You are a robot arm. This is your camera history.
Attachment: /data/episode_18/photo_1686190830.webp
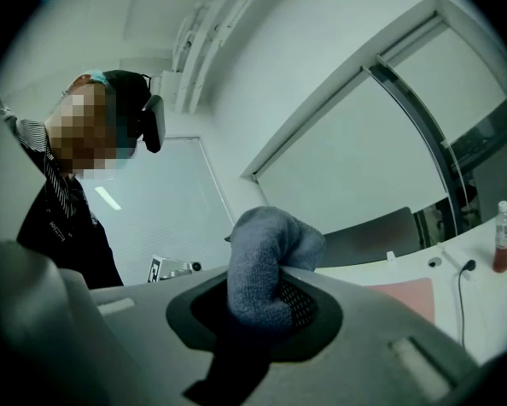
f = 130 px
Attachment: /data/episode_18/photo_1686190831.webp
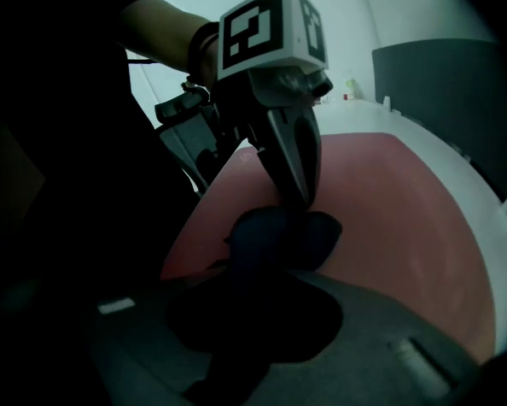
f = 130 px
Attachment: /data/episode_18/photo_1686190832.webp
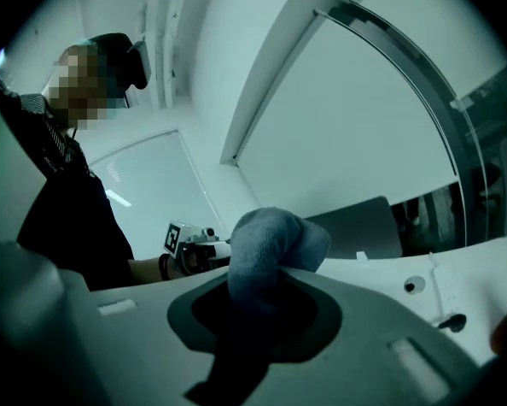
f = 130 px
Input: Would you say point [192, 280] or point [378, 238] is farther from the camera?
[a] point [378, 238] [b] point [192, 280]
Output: a
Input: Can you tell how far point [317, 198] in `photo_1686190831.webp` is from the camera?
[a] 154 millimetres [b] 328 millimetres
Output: a
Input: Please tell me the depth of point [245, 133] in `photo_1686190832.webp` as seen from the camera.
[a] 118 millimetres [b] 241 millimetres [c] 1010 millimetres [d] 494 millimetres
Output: c
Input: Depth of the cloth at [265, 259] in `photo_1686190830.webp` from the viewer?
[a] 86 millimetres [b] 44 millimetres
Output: a
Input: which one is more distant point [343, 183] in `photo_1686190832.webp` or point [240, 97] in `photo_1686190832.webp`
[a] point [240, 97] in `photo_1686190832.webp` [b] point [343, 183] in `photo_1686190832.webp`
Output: a
